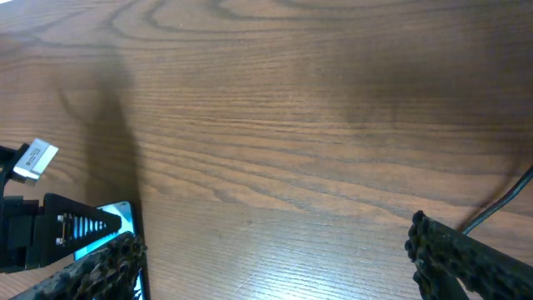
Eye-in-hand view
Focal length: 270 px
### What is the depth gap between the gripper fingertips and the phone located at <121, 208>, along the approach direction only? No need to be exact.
0.20 meters

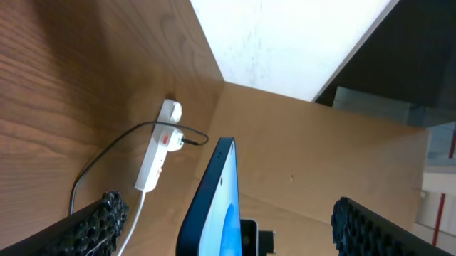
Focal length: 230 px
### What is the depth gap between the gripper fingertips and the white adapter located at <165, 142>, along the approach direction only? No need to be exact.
0.35 meters

